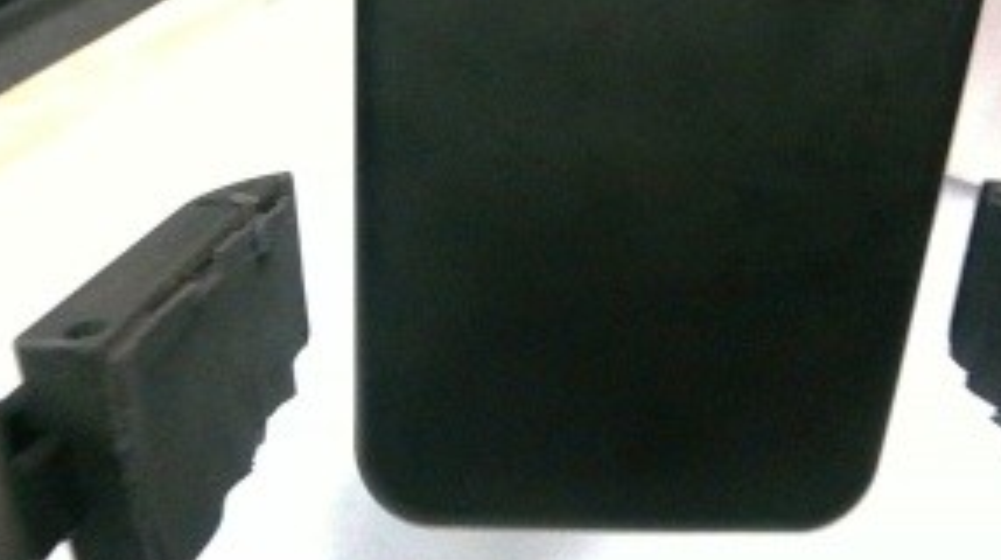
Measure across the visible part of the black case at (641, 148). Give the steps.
Actual size ≈ 6.9 cm
Edge pixels: (358, 148), (943, 148)
Apparent size = 943 − 358 = 585 px
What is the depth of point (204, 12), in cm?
46.5
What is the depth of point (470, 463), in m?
0.104
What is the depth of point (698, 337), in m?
0.100
